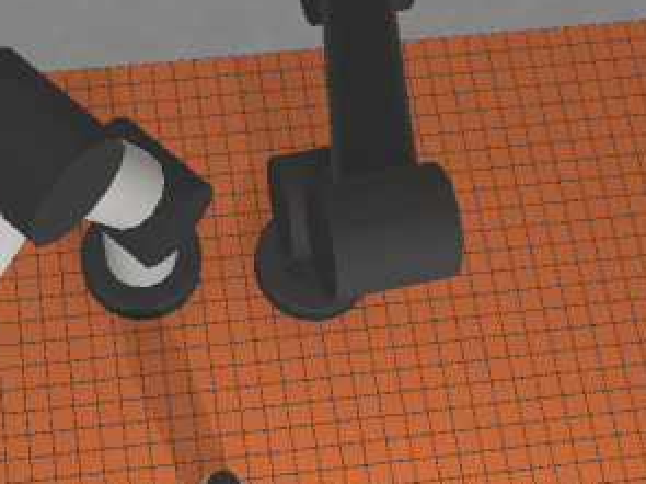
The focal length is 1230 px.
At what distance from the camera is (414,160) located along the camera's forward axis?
1.05 meters

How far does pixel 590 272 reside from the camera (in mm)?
1374

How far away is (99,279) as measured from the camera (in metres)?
1.27

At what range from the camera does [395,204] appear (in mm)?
968

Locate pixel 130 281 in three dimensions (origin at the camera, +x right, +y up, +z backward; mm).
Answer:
(-198, -40, -1259)

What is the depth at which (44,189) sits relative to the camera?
2.669 feet

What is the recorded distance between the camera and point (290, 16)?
8.231 feet

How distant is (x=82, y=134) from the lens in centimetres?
83.0

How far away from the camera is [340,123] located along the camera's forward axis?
107.7 centimetres

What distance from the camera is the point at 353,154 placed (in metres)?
1.03
